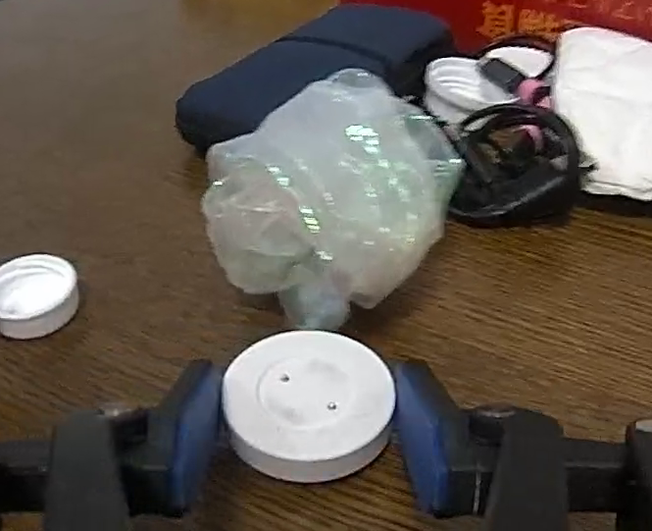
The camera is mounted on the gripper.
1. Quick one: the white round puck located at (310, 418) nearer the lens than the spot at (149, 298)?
Yes.
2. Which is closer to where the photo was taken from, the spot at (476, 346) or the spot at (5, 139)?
spot at (476, 346)
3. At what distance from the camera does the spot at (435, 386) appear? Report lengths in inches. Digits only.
4.9
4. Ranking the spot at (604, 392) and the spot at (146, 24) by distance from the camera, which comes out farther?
spot at (146, 24)
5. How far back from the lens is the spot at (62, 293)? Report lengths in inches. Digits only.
8.1
